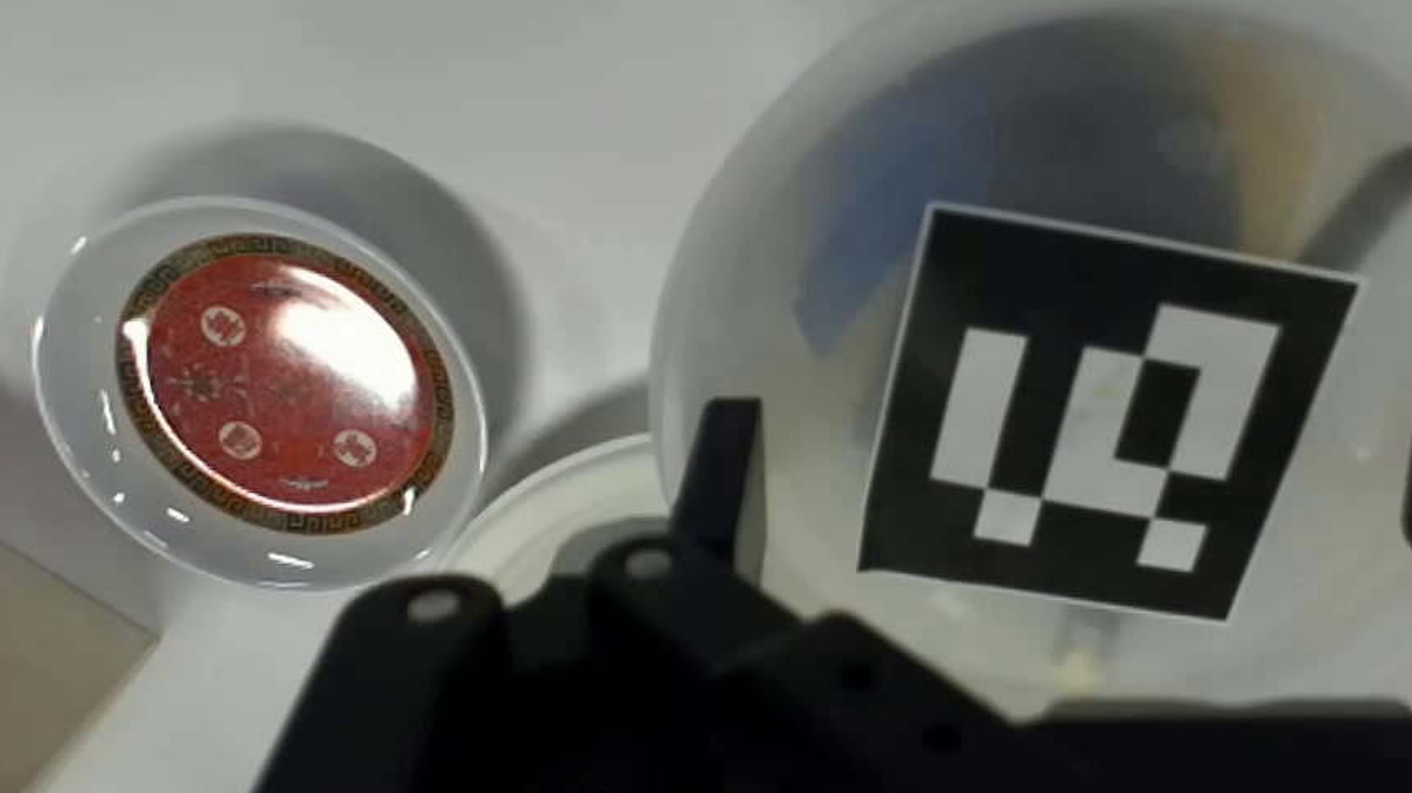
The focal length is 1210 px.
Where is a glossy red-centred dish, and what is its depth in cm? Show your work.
Pixel: (287, 388)
Opposite edges: (123, 313), (444, 456)
Span in pixels = √((444 − 123)² + (456 − 313)²) = 351 px
Actual span ≈ 6.7 cm
Depth = focal length × actual span / span in pixels = 1210 × 6.7 / 351 = 23.1 cm
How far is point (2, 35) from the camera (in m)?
0.222
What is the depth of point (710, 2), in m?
0.217
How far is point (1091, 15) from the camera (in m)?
0.213
